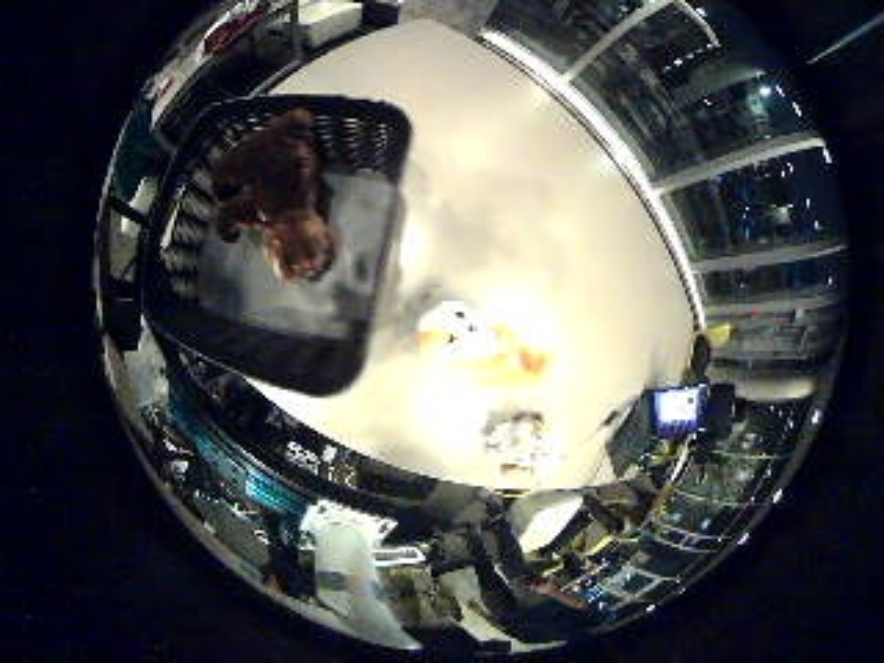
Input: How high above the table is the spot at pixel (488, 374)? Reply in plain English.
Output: It's 71 millimetres up.
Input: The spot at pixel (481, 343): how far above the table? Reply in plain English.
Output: It's 80 millimetres up.
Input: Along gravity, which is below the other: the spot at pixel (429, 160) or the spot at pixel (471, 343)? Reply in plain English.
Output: It's the spot at pixel (429, 160).
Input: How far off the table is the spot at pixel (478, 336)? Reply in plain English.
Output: Its height is 81 millimetres.
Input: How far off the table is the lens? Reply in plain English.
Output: It's 316 millimetres up.
